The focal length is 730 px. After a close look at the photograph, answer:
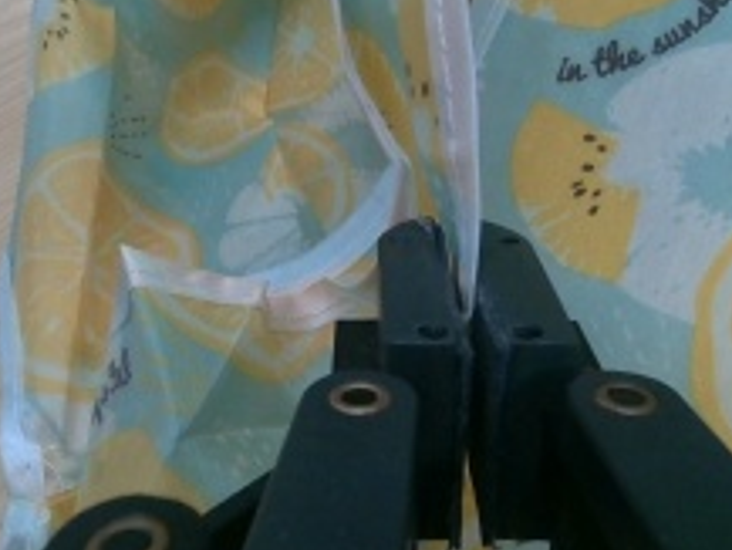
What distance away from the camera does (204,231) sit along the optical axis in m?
0.193

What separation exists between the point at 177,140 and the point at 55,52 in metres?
0.040

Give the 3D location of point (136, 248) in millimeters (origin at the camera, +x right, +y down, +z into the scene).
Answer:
(-56, -7, 179)

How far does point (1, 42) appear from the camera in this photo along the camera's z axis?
0.248 metres

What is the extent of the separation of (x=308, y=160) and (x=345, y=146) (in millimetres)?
14

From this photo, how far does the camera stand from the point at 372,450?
0.208 ft

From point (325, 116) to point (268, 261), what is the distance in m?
0.041

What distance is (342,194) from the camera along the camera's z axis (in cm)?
18.4

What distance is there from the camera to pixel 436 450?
7.8cm

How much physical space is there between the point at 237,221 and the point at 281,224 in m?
0.012

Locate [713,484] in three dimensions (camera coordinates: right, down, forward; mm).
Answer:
(28, 17, 59)

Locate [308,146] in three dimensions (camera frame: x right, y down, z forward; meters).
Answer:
(-0.015, -0.035, 0.195)

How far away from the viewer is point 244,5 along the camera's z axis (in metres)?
0.203

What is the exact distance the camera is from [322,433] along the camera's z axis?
0.214 ft

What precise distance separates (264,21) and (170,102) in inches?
1.56

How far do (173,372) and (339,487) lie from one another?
118 millimetres

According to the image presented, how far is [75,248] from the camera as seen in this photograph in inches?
6.30

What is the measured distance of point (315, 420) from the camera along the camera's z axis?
6.7 centimetres
